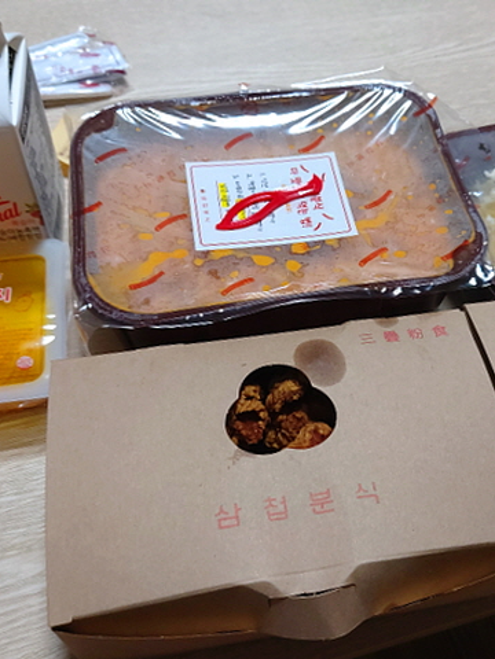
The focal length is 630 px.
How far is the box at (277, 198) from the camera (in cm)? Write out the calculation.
Endpoints: (70, 258), (479, 214)
Actual size: about 24.4 cm
Size in pixels = sqrt((479 - 70)^2 + (258 - 214)^2) = 411 px
Depth = focal length * actual size / size in pixels = 630 * 24.4 / 411 = 37.4 cm
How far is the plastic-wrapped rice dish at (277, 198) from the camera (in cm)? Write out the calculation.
Endpoints: (72, 257), (483, 223)
Actual size: about 24.5 cm
Size in pixels = sqrt((483 - 72)^2 + (257 - 223)^2) = 412 px
Depth = focal length * actual size / size in pixels = 630 * 24.5 / 412 = 37.5 cm
